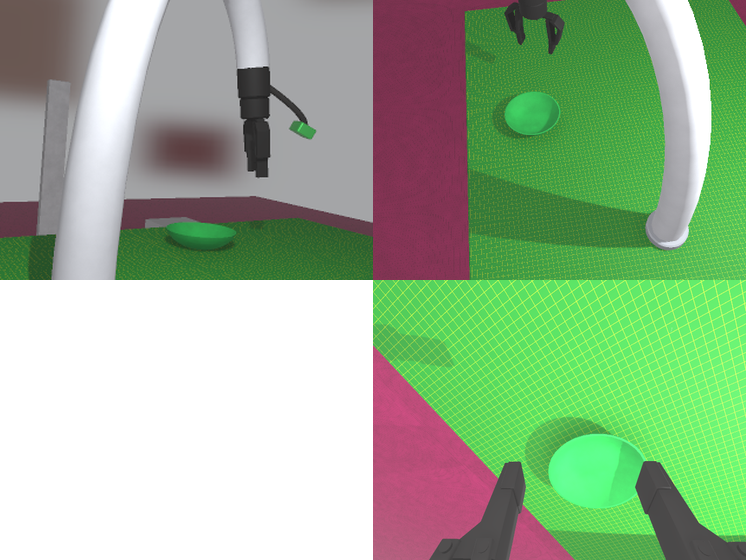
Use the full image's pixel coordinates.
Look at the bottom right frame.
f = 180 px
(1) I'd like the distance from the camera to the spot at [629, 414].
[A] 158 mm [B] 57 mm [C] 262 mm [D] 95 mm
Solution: C
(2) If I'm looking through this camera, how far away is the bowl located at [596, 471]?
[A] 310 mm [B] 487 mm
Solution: A
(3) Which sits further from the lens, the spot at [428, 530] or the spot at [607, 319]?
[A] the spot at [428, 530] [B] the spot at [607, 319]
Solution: A
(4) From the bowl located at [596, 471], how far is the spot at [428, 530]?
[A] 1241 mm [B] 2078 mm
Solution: B
